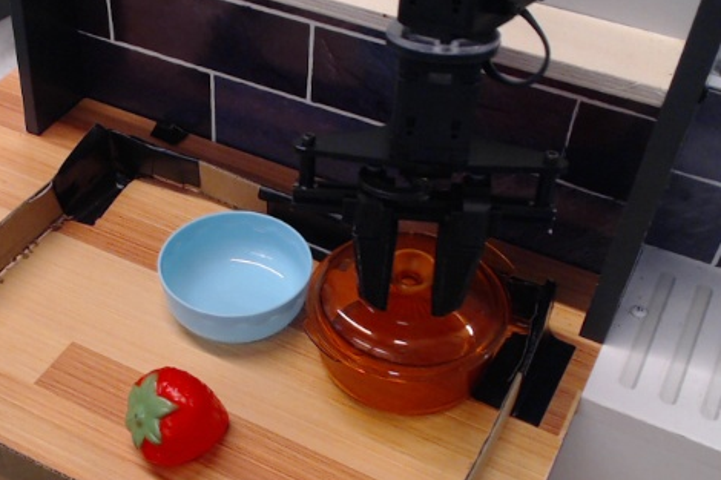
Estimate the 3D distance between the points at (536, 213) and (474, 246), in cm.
2.6
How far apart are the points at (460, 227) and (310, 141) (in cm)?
6.6
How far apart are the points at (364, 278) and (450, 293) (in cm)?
3.5
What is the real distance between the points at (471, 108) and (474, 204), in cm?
3.7
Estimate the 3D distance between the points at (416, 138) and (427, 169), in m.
0.01
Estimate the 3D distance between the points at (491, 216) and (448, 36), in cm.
7.1
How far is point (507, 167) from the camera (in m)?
0.35
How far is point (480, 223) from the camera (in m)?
0.35
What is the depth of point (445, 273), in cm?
36.8
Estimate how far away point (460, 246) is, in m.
0.36
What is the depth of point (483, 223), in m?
0.35
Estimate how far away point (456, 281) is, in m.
0.37
